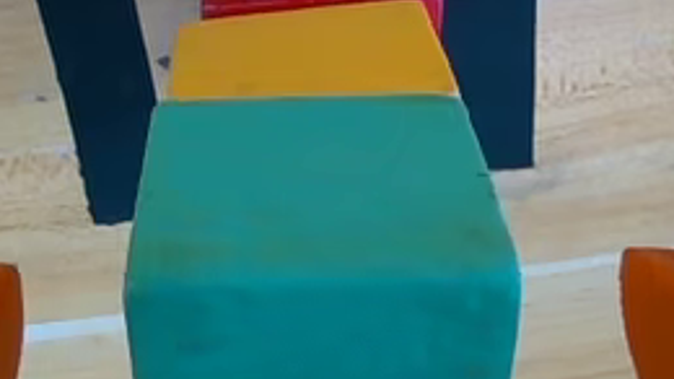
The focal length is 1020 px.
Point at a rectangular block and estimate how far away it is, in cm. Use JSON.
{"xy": [374, 48], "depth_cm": 14.6}
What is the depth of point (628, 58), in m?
0.217
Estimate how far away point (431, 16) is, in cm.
16.8
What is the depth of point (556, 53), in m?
0.217
